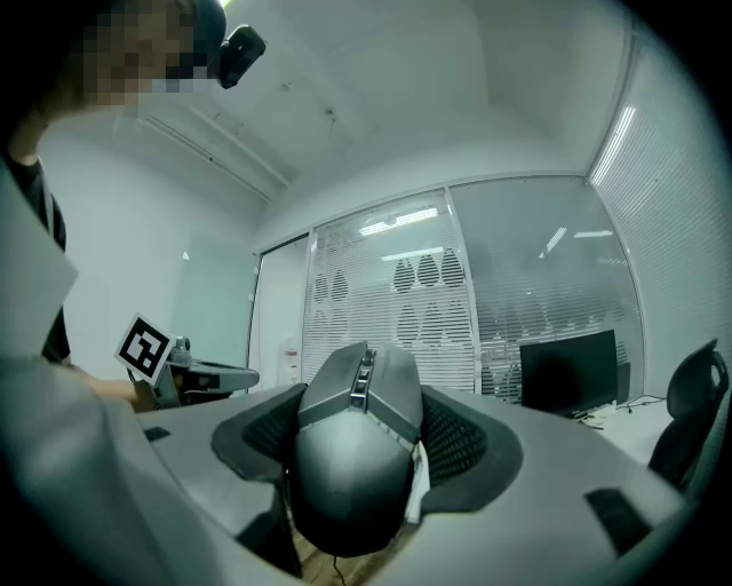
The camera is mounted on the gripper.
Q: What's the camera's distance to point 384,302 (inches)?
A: 45.3 in
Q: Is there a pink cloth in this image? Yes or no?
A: no
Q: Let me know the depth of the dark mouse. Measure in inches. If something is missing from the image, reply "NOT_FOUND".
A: 2.6 in
